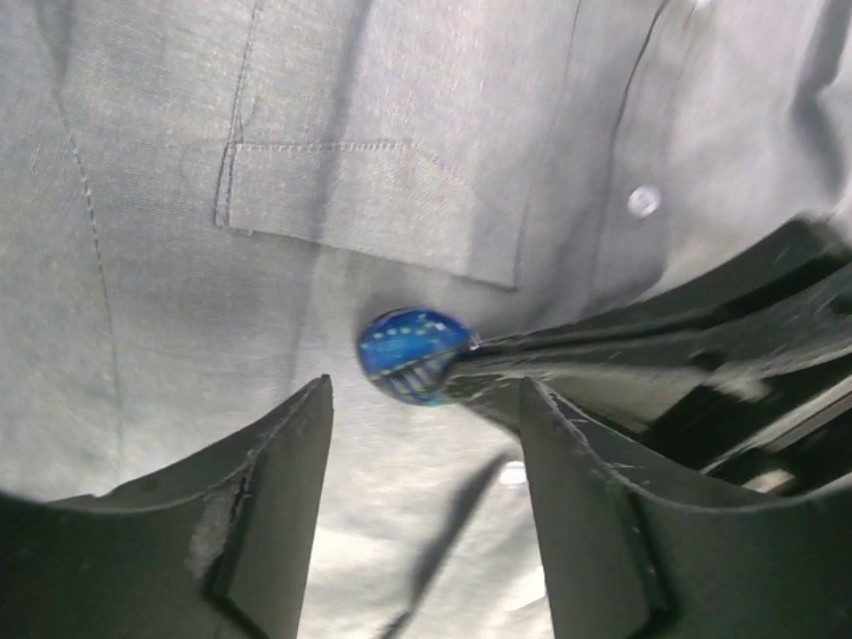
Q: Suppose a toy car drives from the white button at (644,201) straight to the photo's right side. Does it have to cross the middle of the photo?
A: no
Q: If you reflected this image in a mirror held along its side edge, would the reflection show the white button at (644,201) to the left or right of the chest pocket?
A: left
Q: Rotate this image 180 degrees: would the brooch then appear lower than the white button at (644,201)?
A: no
